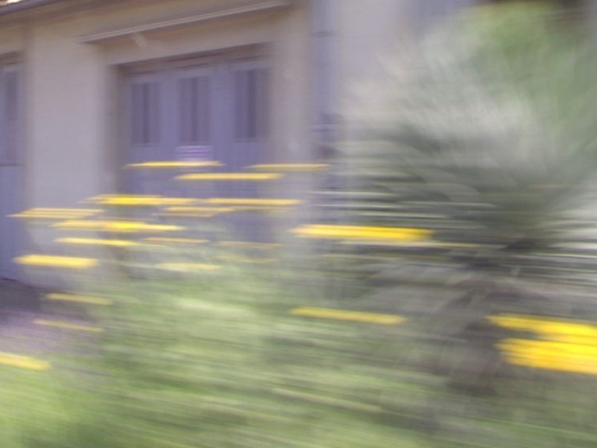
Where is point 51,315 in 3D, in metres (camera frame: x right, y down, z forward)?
(-2.69, 0.96, 8.48)

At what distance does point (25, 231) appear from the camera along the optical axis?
10.6 metres

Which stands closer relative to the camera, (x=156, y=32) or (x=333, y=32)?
(x=333, y=32)

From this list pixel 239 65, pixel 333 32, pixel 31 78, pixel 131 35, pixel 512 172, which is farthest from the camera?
pixel 31 78

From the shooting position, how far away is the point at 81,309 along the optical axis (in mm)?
8847

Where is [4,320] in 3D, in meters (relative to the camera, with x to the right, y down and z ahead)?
(-3.12, 0.98, 8.22)

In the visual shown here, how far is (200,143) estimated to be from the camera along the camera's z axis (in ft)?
29.2

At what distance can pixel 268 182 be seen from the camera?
325 inches

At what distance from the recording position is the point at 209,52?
8.63 m

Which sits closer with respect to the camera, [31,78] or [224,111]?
[224,111]

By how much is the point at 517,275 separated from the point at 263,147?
5.87m

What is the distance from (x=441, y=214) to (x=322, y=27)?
5016 mm

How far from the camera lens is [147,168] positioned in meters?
9.49

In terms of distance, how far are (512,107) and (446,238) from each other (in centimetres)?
54

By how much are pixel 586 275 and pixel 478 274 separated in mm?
356

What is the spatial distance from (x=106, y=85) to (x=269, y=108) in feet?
8.10

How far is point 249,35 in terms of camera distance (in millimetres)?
8105

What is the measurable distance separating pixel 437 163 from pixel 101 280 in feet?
24.9

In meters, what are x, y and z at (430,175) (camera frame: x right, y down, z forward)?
(0.43, -0.16, 2.64)

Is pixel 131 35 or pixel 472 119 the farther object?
pixel 131 35

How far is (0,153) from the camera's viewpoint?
1138cm

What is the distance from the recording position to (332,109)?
7487 millimetres

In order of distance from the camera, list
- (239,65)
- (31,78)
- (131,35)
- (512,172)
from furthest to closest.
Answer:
(31,78) > (131,35) > (239,65) > (512,172)
